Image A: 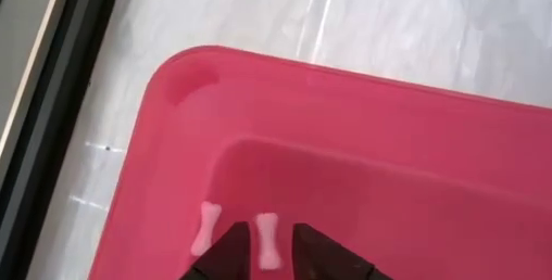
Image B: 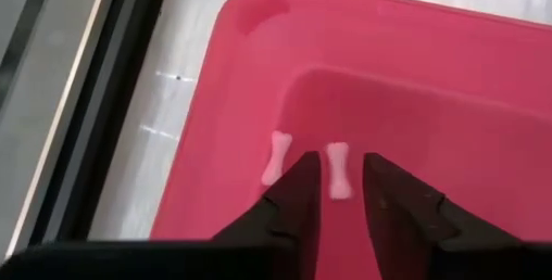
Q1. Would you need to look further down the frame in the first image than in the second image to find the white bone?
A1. Yes

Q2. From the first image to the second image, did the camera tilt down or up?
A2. Down

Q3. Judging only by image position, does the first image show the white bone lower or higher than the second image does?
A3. Lower

